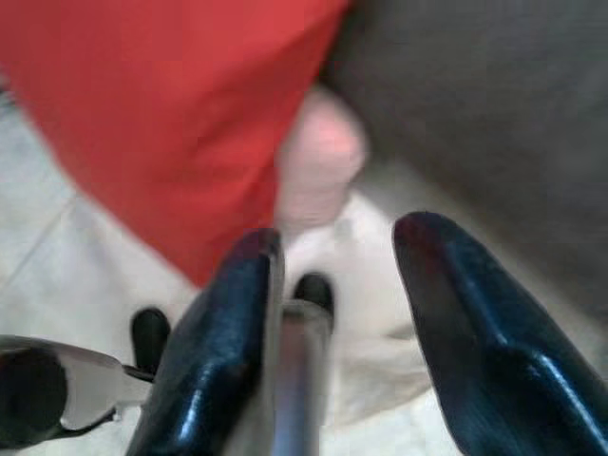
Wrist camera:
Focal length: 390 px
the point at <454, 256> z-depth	71 mm
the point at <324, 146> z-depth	392 mm
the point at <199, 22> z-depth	215 mm
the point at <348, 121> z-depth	375 mm
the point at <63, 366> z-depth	381 mm
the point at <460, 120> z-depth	271 mm
